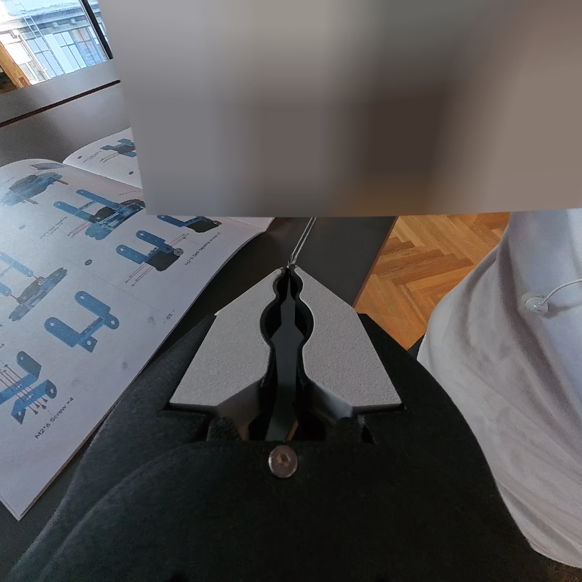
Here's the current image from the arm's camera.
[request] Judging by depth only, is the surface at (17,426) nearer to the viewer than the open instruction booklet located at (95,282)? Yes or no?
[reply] Yes.
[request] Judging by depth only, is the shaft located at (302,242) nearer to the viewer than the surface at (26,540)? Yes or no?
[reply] No.
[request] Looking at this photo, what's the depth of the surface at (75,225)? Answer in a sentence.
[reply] The distance from the camera to the surface at (75,225) is 20.1 cm.
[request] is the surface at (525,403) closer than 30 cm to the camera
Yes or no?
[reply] Yes.
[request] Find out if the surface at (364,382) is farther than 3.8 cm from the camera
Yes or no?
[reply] Yes.
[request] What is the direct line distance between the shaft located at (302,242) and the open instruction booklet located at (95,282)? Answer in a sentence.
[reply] The open instruction booklet located at (95,282) lies at a distance from the shaft located at (302,242) of about 15.3 cm.
